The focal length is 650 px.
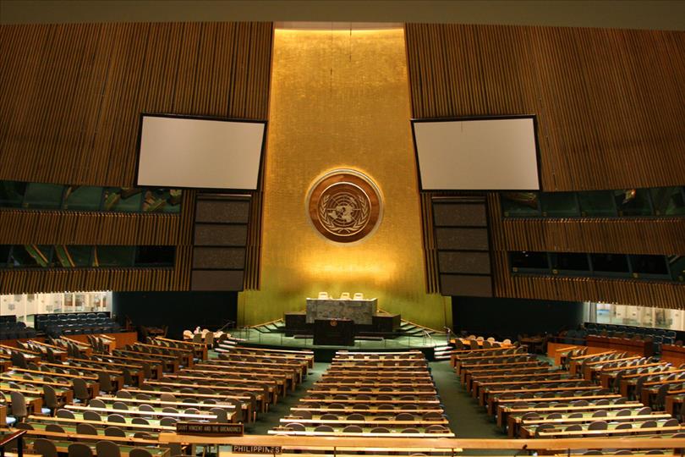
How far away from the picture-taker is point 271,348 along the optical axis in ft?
67.6

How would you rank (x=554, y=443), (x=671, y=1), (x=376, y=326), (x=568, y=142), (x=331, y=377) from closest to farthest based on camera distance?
(x=671, y=1), (x=554, y=443), (x=331, y=377), (x=568, y=142), (x=376, y=326)

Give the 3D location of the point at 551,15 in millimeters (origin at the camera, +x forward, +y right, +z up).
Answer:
(2352, 753, 766)

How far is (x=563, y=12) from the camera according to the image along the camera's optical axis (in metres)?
2.33

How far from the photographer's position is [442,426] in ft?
32.3

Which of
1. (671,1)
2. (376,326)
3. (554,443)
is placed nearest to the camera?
(671,1)

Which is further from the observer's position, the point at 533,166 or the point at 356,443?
the point at 533,166

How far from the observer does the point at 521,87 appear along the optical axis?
1852 centimetres

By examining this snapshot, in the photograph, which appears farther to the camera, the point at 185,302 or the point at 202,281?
the point at 185,302

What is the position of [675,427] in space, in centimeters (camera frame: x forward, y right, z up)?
(920, 469, -281)

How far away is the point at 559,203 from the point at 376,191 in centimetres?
712

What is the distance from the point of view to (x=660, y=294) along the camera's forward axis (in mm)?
17172

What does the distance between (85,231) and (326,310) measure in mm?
8196

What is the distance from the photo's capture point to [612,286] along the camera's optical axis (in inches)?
721

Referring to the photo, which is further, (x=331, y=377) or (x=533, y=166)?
(x=533, y=166)

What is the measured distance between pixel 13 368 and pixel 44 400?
2.78 meters

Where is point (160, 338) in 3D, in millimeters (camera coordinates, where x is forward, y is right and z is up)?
(20797, -5801, -3486)

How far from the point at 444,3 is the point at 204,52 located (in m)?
18.4

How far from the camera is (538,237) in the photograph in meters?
19.5

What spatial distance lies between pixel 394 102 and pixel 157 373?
13.4 meters

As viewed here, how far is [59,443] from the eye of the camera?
792 cm

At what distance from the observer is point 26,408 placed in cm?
1067

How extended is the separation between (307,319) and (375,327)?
2.35 metres
